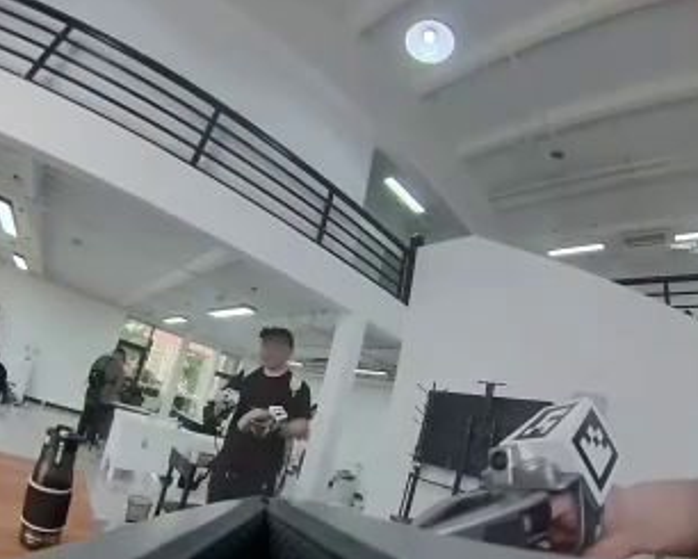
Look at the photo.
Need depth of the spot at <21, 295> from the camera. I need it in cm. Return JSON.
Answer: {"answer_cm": 425.4}
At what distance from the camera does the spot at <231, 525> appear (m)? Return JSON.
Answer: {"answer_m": 0.079}
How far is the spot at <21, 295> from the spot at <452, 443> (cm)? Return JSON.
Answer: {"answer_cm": 679.1}
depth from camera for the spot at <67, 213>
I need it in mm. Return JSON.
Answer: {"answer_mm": 3115}
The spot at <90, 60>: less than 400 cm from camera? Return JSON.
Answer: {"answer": true}
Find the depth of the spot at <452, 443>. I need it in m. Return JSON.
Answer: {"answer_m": 2.944}
